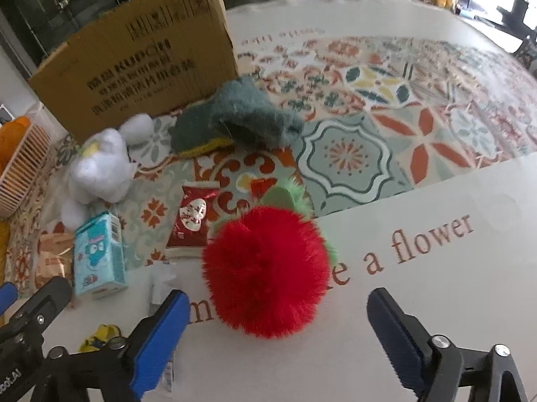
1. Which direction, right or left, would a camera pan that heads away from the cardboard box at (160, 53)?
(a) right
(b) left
(a)
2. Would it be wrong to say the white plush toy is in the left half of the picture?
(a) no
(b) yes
(a)
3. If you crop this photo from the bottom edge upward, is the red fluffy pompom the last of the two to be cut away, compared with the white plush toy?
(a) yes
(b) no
(b)
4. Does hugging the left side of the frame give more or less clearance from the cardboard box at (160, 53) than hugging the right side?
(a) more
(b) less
(b)
